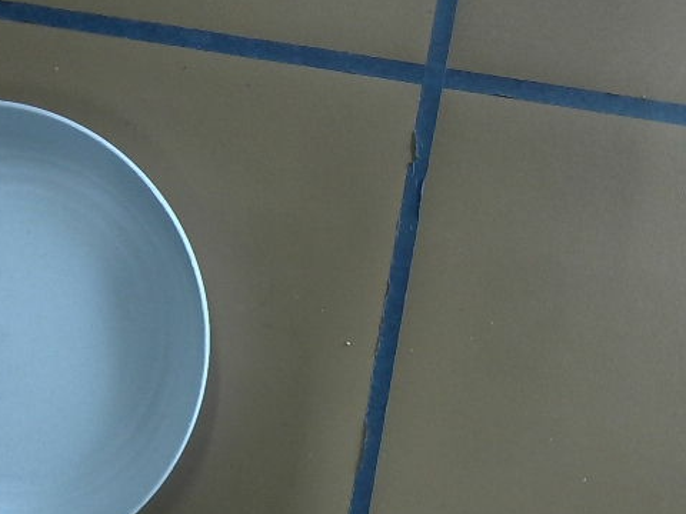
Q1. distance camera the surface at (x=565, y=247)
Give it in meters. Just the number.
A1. 0.328

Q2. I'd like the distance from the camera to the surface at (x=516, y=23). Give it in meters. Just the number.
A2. 0.330

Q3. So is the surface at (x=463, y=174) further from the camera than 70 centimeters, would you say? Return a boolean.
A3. false

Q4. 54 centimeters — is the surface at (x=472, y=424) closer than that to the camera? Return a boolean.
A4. true

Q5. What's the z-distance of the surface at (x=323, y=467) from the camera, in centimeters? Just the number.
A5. 33.8

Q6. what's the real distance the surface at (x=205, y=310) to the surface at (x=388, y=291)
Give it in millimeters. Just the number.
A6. 91

